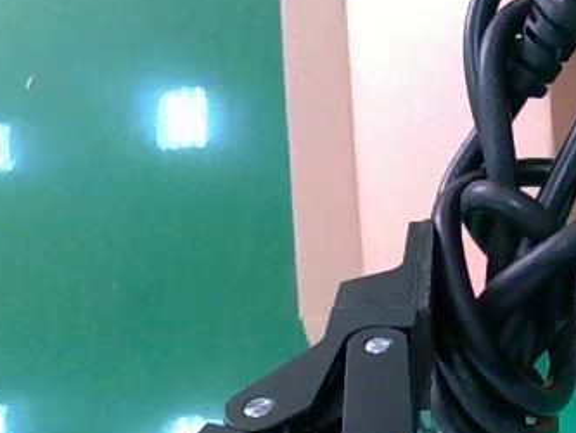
**Question:** What is the distance between the camera and pixel 203,411?
**Answer:** 57.8 cm

**Question:** Depth of pixel 569,246 from the viewer?
**Answer:** 13.5 cm

**Question:** Of pixel 232,368 and pixel 431,68, which is a longer way from the camera?
**Answer:** pixel 232,368

